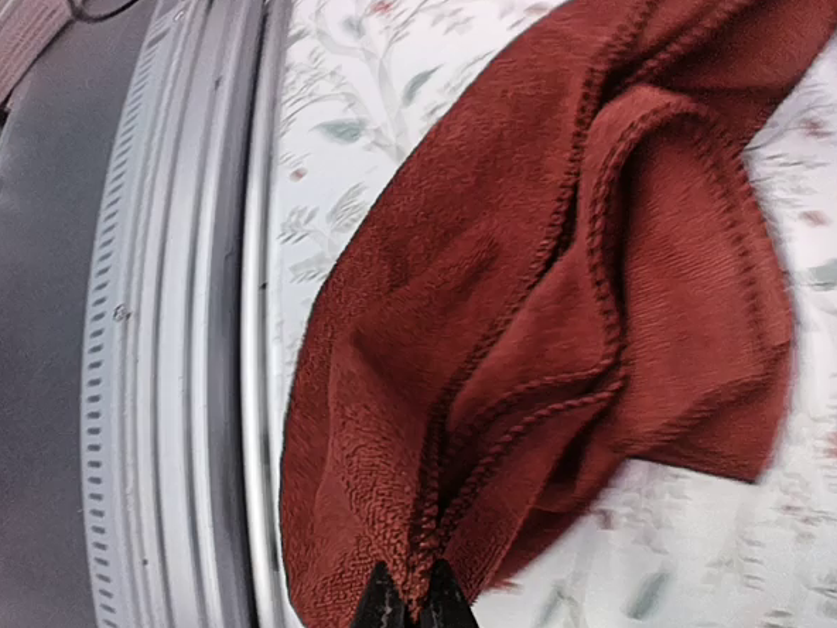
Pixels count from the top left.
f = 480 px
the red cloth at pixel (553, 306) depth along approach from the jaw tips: 69 millimeters
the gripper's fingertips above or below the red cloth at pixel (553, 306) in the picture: Below
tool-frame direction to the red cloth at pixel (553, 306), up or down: Up
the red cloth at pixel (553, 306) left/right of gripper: Right
